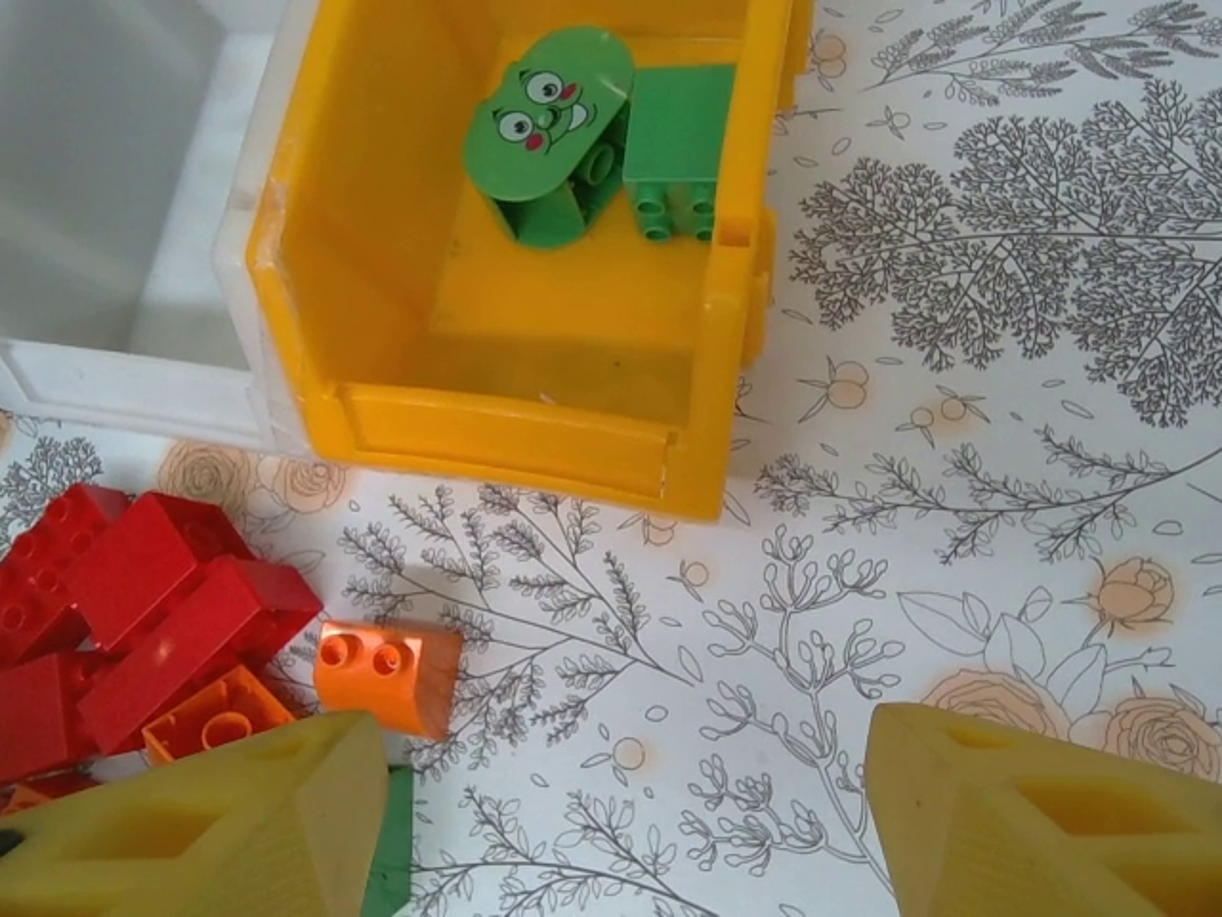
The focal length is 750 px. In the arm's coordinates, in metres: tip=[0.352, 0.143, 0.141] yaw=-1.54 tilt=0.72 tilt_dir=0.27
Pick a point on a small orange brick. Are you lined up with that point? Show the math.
Small orange brick: pixel (386, 673)
Going straight down, the gripper lands at: (711, 692)
Gap right in the image ≈ -0.084 m
Gap up in the image ≈ 0.007 m
Image right, in the arm's axes = (cos(yaw), sin(yaw)) = (cos(-1.54), sin(-1.54)) = (0.031, -1.000)
Image up, in the arm's axes = (-sin(yaw), cos(yaw)) = (1.000, 0.031)
Move = gap right × image right + gap up × image up = -0.084 × (0.031, -1.000) + 0.007 × (1.000, 0.031) = (0.004, 0.084) m
Target = tip + move = (0.352, 0.143) + (0.004, 0.084) = (0.356, 0.227) m
Distance to move = √(0.004² + 0.084²) = 0.084 m
Lined up (within 0.02 m)? 0.084 ≥ 0.02, so no
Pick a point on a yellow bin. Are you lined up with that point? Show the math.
Yellow bin: pixel (499, 409)
Going straight down, the gripper lands at: (711, 692)
Gap right in the image ≈ -0.048 m
Gap up in the image ≈ 0.074 m
Image right, in the arm's axes = (cos(yaw), sin(yaw)) = (cos(-1.54), sin(-1.54)) = (0.031, -1.000)
Image up, in the arm's axes = (-sin(yaw), cos(yaw)) = (1.000, 0.031)
Move = gap right × image right + gap up × image up = -0.048 × (0.031, -1.000) + 0.074 × (1.000, 0.031) = (0.073, 0.050) m
Target = tip + move = (0.352, 0.143) + (0.073, 0.050) = (0.425, 0.193) m
Distance to move = √(0.073² + 0.050²) = 0.088 m
Lined up (within 0.02 m)? 0.088 ≥ 0.02, so no
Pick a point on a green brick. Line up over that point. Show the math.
Green brick: pixel (678, 144)
Going straight down, the gripper lands at: (711, 692)
Gap right in the image ≈ 0.002 m
Gap up in the image ≈ 0.151 m
Image right, in the arm's axes = (cos(yaw), sin(yaw)) = (cos(-1.54), sin(-1.54)) = (0.031, -1.000)
Image up, in the arm's axes = (-sin(yaw), cos(yaw)) = (1.000, 0.031)
Move = gap right × image right + gap up × image up = 0.002 × (0.031, -1.000) + 0.151 × (1.000, 0.031) = (0.151, 0.003) m
Target = tip + move = (0.352, 0.143) + (0.151, 0.003) = (0.503, 0.146) m
Distance to move = √(0.151² + 0.003²) = 0.151 m
Lined up before moving (within 0.02 m)? 0.151 ≥ 0.02, so no
